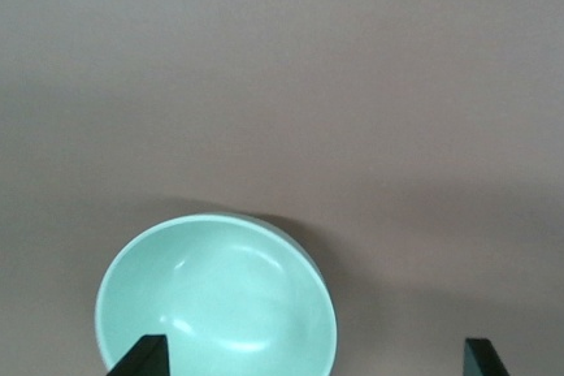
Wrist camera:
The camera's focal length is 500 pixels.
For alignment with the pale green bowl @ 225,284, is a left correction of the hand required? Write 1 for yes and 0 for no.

1

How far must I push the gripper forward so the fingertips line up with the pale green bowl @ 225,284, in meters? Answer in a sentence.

The along-axis distance from the fingertips to the pale green bowl @ 225,284 works out to 0.159 meters.

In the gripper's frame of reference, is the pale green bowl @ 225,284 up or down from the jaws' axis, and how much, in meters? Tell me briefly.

It's 0.035 meters down in the gripper's frame.

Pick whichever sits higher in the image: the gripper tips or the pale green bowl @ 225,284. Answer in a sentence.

The pale green bowl @ 225,284 is higher in the image.

